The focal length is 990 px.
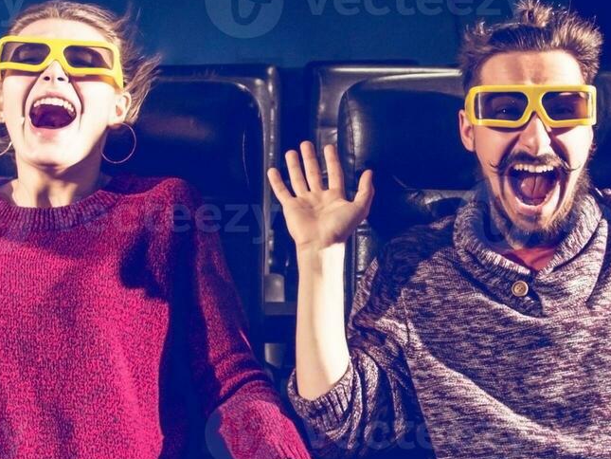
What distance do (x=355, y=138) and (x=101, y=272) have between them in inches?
20.2

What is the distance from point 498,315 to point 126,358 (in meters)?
0.57

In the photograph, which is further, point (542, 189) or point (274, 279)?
point (274, 279)

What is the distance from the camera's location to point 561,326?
1.48m

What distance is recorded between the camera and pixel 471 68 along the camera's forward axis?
168 centimetres

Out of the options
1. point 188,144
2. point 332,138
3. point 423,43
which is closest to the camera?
point 188,144

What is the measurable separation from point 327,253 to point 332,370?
6.7 inches

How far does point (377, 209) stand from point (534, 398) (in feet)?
1.57

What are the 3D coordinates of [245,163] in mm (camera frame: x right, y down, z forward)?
(-106, -117, 1762)

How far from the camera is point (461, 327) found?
1.53 m

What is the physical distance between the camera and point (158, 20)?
19.3 ft

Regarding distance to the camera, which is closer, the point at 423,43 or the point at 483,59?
the point at 483,59

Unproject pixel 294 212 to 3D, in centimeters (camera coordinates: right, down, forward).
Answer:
(-2, -2, 147)

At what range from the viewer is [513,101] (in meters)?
1.53

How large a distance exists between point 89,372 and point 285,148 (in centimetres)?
131

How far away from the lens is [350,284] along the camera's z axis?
5.99 feet

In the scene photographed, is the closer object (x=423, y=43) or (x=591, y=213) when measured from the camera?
(x=591, y=213)

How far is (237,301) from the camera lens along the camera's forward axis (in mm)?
1570

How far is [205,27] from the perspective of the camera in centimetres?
592

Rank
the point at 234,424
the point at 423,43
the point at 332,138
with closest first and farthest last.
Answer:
the point at 234,424 < the point at 332,138 < the point at 423,43

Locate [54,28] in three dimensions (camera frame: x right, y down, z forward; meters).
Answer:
(-0.41, -0.33, 1.63)

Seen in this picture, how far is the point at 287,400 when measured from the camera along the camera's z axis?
1.55m

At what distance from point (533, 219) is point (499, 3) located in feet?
15.2
